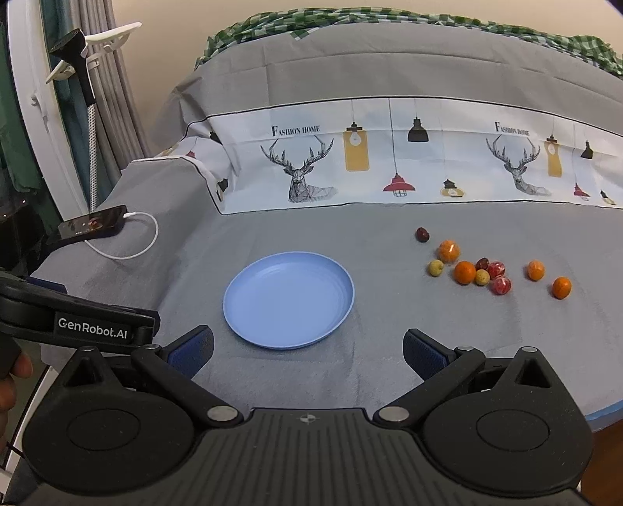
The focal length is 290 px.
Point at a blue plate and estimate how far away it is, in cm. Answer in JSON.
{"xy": [288, 299], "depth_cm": 44.6}
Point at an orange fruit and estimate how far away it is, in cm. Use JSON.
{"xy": [466, 269], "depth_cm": 41.5}
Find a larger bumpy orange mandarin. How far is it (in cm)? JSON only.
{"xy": [448, 252], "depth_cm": 45.7}
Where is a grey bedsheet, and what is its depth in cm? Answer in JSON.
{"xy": [202, 248], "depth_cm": 59.0}
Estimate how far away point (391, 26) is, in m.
0.564
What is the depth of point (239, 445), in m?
0.047
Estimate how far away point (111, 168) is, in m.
0.821
